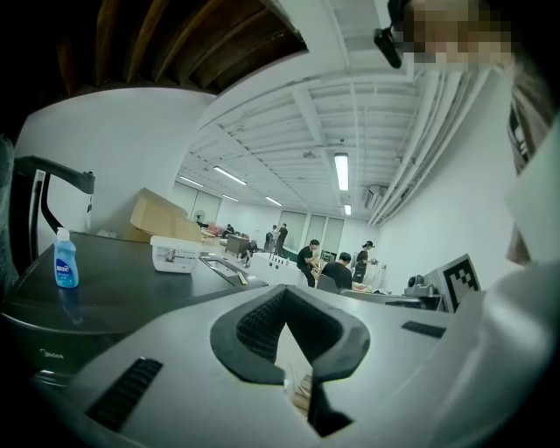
1. Where in the image do you see the tub, and how far from the camera (in m)?
(174, 253), 0.3 m
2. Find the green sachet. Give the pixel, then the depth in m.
not visible
3. Distance of pixel (295, 190) relative to pixel (328, 225)? I need it in m. Number only.
1.8
4. Give me the depth of pixel (241, 134). I need it in m. Number only.
2.2
